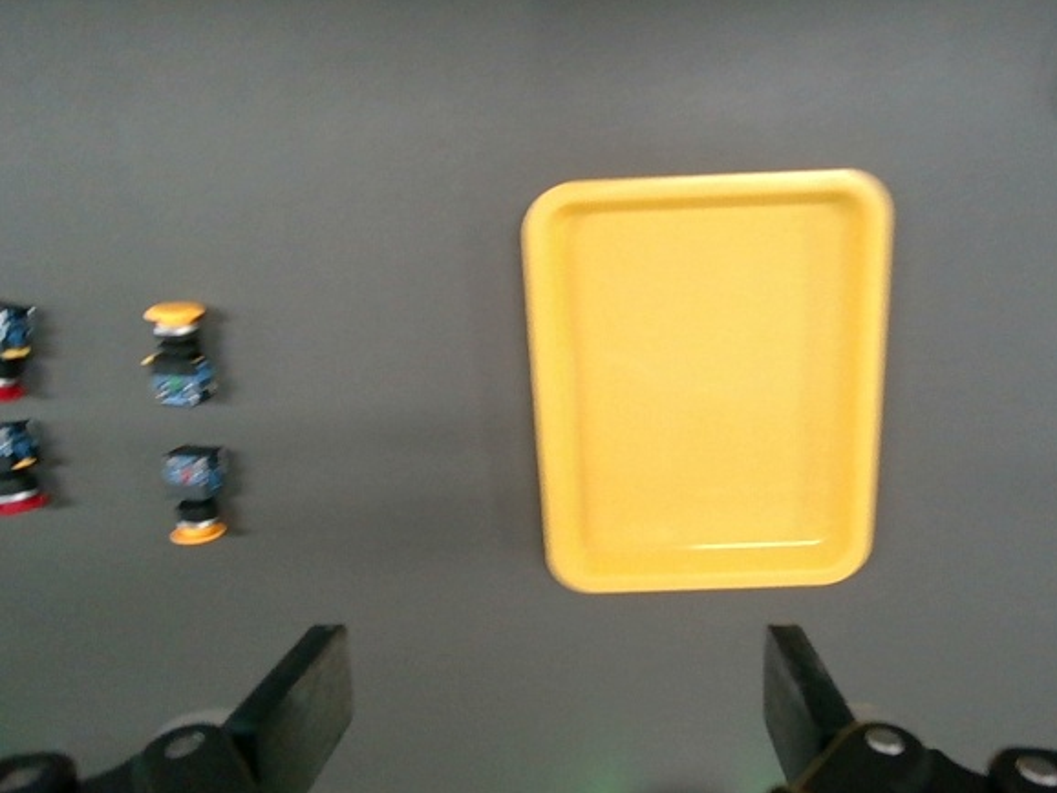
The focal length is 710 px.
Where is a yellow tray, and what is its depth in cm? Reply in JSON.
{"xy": [708, 307], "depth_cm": 55.9}
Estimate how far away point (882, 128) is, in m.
0.52
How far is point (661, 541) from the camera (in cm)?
61.6
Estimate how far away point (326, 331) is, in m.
0.58
